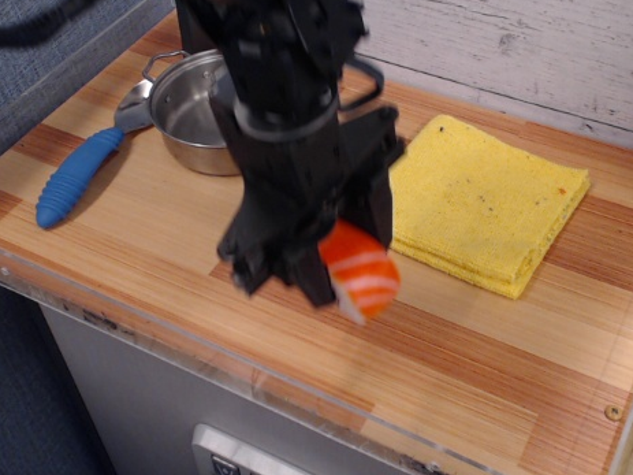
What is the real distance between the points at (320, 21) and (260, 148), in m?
0.06
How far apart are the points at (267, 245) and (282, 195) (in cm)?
2.3
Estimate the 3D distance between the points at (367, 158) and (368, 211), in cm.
2.5
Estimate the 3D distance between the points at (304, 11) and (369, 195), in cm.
11.3
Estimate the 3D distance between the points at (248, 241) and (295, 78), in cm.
7.6
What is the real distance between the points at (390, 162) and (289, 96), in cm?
9.5
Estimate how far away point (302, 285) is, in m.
0.36
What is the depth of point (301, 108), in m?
0.30
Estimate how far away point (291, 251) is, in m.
0.34
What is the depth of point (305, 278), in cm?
35.5
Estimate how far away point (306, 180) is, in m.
0.33
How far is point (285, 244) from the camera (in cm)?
34.7
